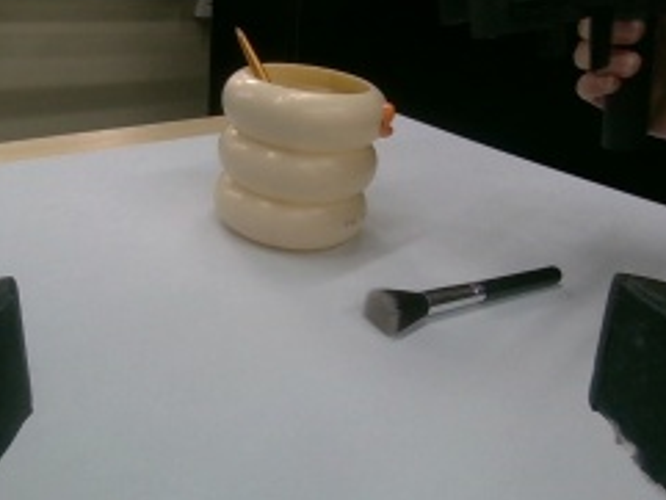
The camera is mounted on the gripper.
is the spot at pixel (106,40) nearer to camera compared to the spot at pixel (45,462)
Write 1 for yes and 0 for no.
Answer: 0
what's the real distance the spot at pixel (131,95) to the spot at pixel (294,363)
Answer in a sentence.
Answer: The segment joining the spot at pixel (131,95) and the spot at pixel (294,363) has a length of 1664 millimeters.
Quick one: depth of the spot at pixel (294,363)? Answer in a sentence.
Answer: The spot at pixel (294,363) has a depth from the camera of 281 millimeters.
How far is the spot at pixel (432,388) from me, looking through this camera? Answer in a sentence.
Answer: Looking through the camera, the spot at pixel (432,388) is about 286 millimeters away.
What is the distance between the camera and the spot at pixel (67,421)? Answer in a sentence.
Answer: Seen from the camera, the spot at pixel (67,421) lies at a depth of 220 millimeters.
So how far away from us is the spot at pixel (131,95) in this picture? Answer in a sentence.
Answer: Seen from the camera, the spot at pixel (131,95) lies at a depth of 1748 millimeters.
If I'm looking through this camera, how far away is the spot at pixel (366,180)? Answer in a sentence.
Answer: The distance from the camera to the spot at pixel (366,180) is 381 millimeters.
